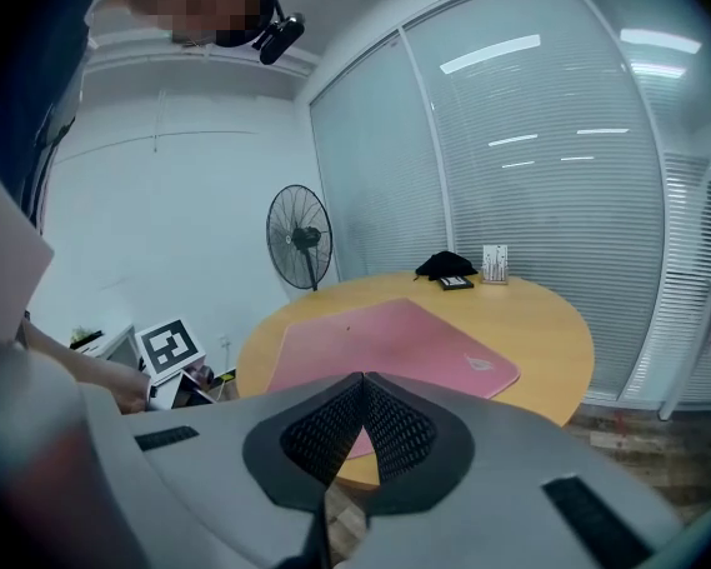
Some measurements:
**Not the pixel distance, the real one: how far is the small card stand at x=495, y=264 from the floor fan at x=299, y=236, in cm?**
Approximately 120.8 cm

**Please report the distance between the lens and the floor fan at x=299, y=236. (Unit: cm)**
Approximately 132.1 cm

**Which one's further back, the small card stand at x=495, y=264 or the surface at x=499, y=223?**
The surface at x=499, y=223

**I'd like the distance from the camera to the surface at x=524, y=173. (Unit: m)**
Approximately 0.563 m

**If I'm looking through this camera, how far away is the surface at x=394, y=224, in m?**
Approximately 1.161 m

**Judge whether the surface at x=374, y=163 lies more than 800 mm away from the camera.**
Yes

